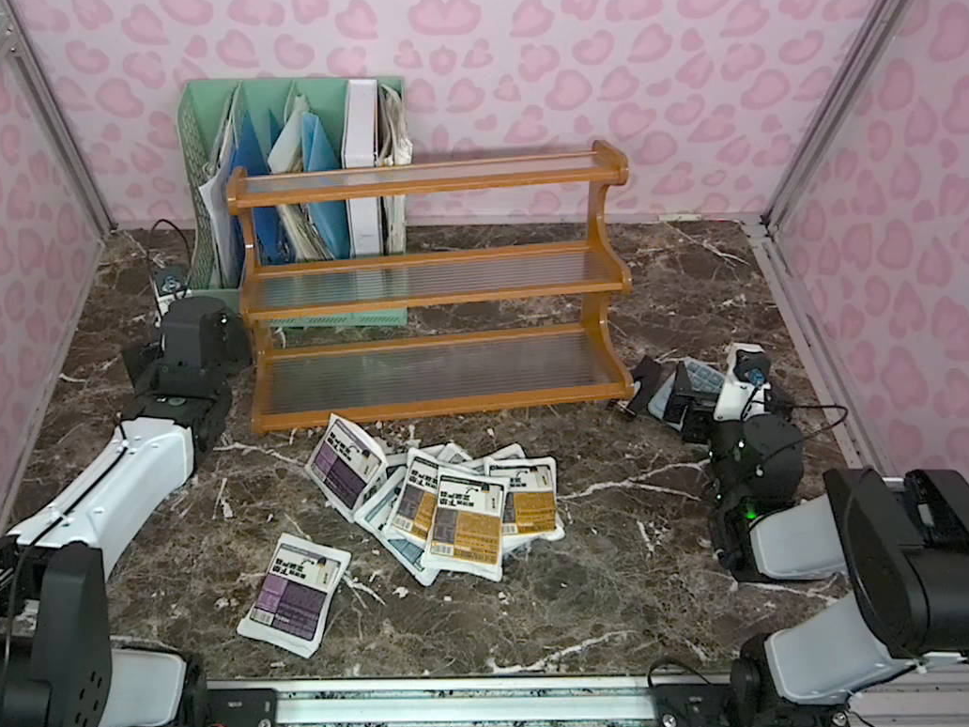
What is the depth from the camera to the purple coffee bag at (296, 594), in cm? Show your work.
Edge pixels: (262, 579), (330, 608)
Actual size ≈ 9.0 cm
Size in the image = √((330 − 262)² + (608 − 579)²) = 74 px
Focal length ≈ 700 px
Distance from the camera = focal length × actual size / size in the image = 700 × 9.0 / 74 = 85.1 cm
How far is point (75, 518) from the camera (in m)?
0.48
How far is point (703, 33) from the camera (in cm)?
101.0
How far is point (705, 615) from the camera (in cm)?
82.5
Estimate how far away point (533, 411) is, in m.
1.00
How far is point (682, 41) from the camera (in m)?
1.02
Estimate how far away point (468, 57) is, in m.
1.05
